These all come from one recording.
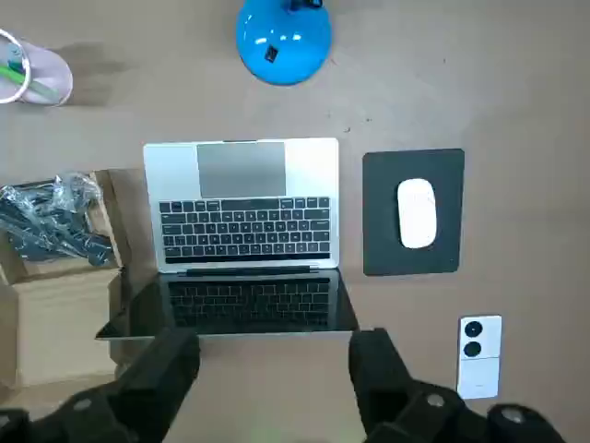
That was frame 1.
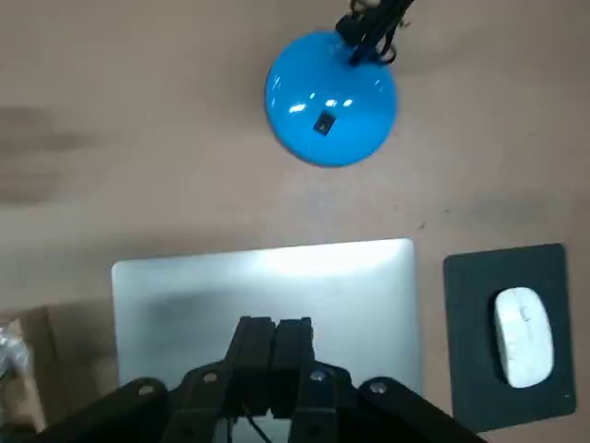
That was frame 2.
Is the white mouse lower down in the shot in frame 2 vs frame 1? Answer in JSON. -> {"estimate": "yes"}
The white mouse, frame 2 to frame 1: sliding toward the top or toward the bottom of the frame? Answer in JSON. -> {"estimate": "toward the top"}
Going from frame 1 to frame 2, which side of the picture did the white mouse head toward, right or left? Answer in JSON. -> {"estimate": "right"}
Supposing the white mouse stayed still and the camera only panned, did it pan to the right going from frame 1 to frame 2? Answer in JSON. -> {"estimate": "no"}
